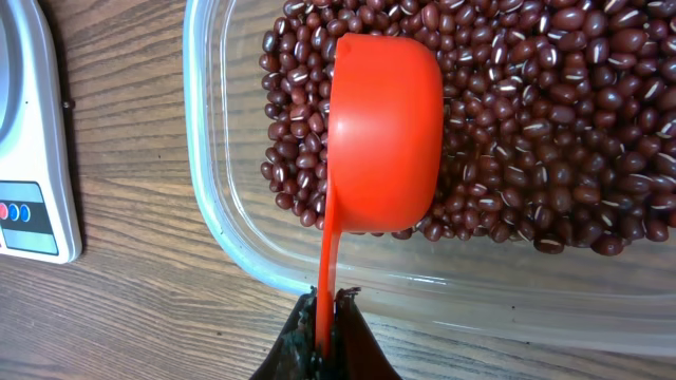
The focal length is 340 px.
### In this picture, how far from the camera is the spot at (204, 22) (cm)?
10.4 cm, roughly.

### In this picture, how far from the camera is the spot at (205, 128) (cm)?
10.9 cm, roughly.

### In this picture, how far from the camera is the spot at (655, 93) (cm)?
9.4 cm, roughly.

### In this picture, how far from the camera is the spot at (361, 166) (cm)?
8.5 cm, roughly.

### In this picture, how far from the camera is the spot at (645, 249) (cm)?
12.8 cm, roughly.

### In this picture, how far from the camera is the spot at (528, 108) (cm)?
11.2 cm, roughly.

